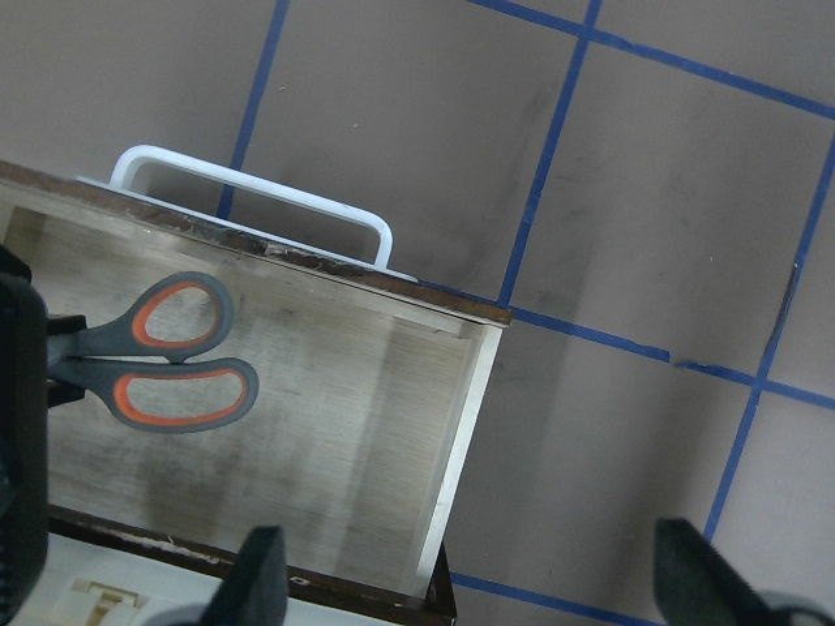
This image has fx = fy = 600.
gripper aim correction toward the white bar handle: Left by 7 inches and up by 5 inches.
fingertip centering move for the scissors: Left by 6 inches and up by 1 inch.
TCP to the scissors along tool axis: 4 inches.
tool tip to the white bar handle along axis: 8 inches.
